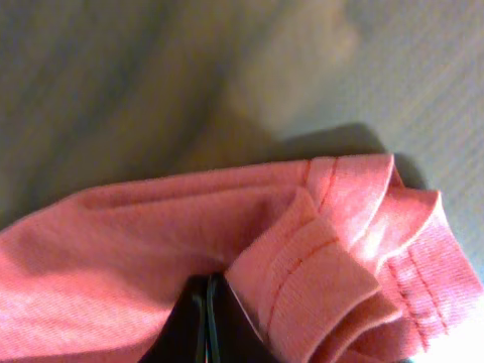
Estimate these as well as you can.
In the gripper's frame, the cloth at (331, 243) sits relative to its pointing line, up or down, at 25 mm up.
